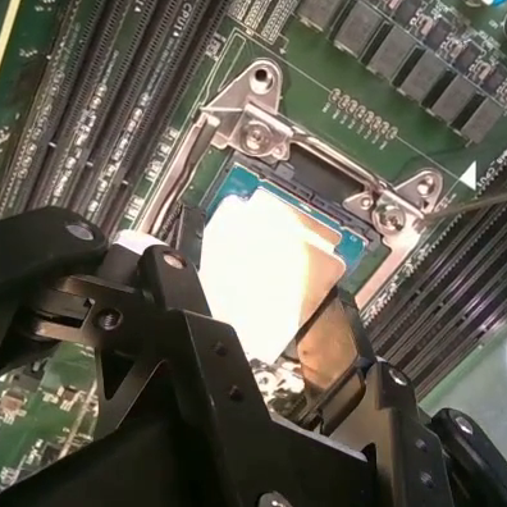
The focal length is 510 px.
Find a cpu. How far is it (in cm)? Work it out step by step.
Location: (254, 277)
Edges: (210, 212), (317, 305)
Size in pixels = √((317 − 210)² + (305 − 212)²) = 142 px
True size ≈ 4.2 cm
Depth = focal length × true size ÷ size in pixels = 510 × 4.2 ÷ 142 = 15.1 cm
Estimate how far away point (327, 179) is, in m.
0.141
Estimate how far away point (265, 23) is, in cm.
12.1
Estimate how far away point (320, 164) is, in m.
0.139
